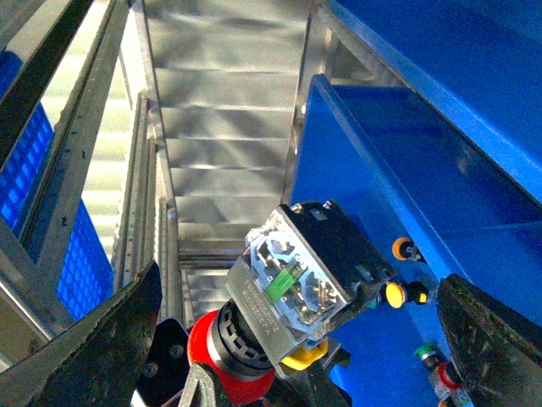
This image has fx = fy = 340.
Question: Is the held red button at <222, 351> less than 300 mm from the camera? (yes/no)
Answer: Yes.

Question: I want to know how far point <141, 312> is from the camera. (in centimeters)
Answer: 8.5

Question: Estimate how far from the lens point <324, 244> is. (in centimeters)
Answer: 13.3

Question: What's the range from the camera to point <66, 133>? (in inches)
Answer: 17.3

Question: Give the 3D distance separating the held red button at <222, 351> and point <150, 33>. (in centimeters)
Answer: 107.9

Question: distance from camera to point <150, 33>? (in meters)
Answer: 1.009

